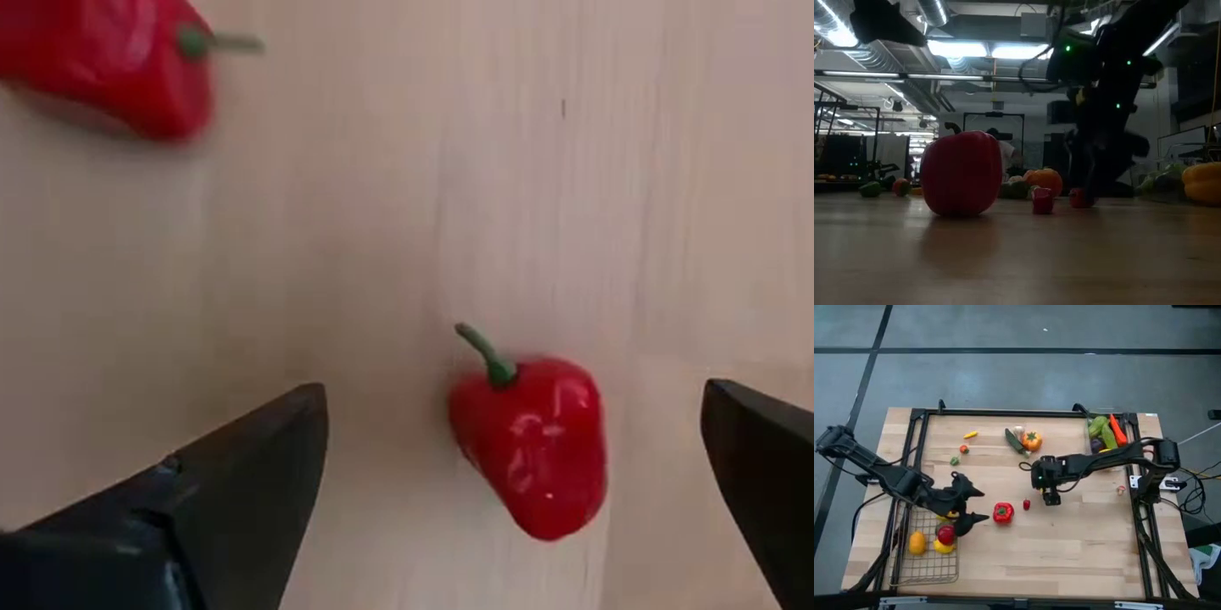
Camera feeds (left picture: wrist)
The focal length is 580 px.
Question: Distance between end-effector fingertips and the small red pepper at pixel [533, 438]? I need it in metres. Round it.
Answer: Distance is 0.01 metres.

